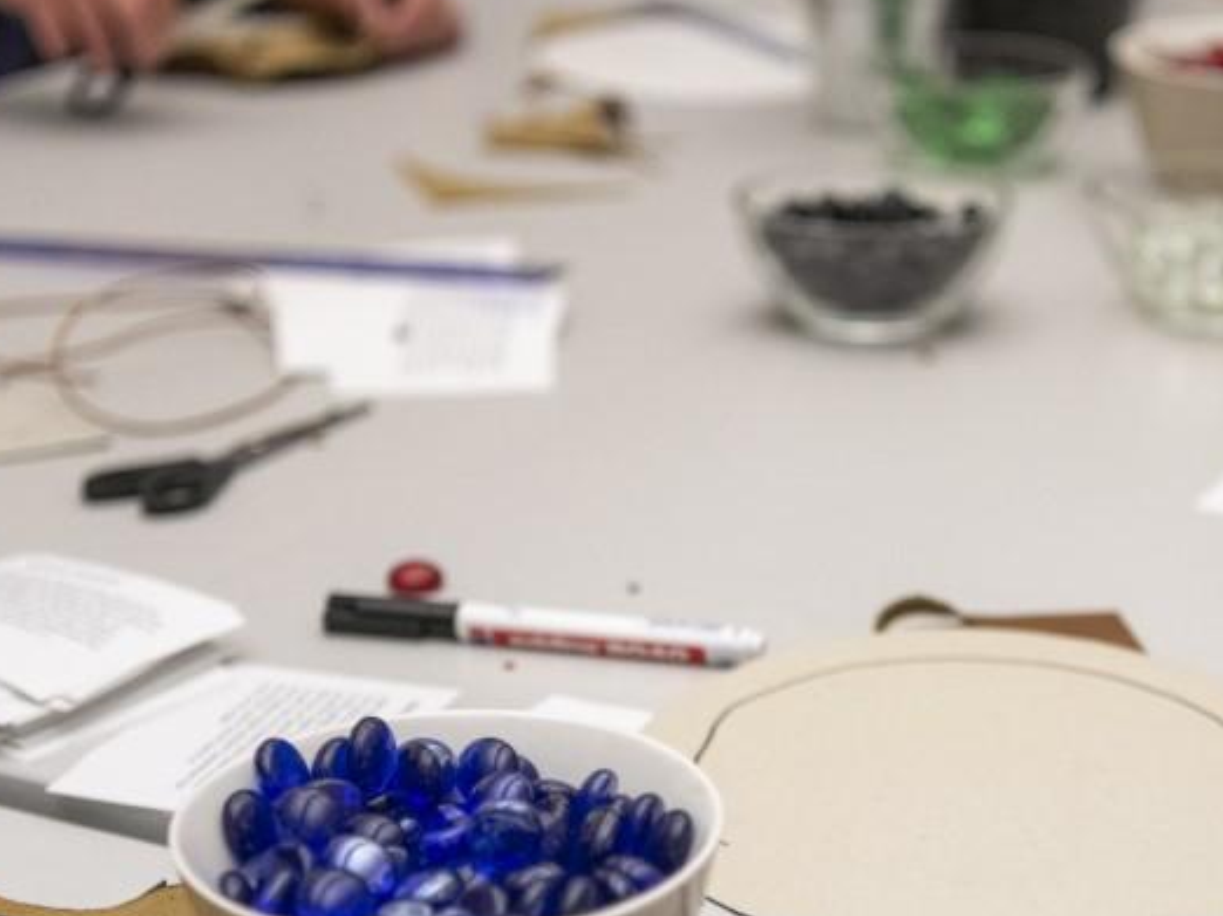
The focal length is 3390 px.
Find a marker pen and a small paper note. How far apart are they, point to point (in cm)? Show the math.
Marker pen: pixel (542, 631), depth ≈ 103.1 cm
Small paper note: pixel (228, 727), depth ≈ 98.1 cm
Offset across the image ≈ 8.7 cm
Depth offset = 103.1 - 98.1 = 5.0 cm
Distance = √(offset across the image² + depth offset²) = √(8.7² + 5.0²) = 10.0 cm
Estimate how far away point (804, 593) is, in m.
1.081
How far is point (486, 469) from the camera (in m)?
1.185
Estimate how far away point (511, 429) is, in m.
1.225
